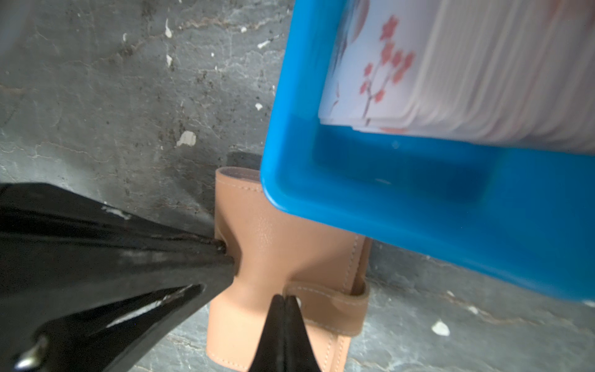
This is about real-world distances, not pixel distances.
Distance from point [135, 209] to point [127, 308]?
0.072 meters.
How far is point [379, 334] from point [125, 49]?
0.196 meters.
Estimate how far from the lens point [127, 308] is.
0.078 meters.
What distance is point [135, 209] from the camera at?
0.132 meters.
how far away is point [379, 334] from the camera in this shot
0.109 meters.
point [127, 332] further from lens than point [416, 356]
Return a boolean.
False
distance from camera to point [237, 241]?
0.100 meters.
